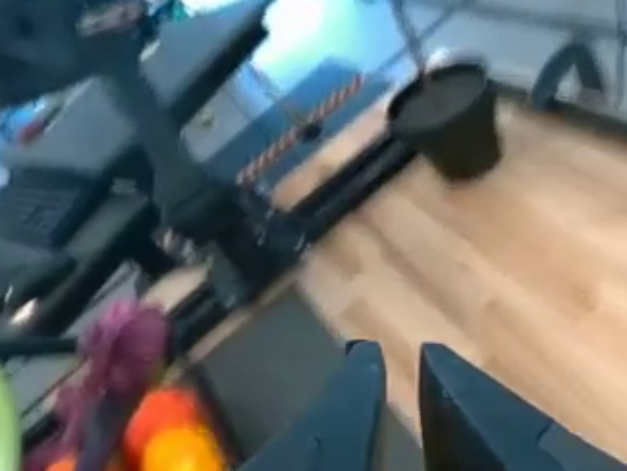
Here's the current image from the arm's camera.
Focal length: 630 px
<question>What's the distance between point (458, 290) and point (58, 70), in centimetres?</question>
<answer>I get 39.0 cm.</answer>
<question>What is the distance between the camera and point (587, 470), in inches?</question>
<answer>Maybe 2.4 in.</answer>
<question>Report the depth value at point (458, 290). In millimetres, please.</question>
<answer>Estimated at 599 mm.</answer>
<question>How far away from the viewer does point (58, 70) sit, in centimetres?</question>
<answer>It's 41.1 cm away.</answer>
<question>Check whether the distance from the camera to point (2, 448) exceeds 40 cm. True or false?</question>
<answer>True</answer>
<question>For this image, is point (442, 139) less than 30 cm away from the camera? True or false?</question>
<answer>False</answer>
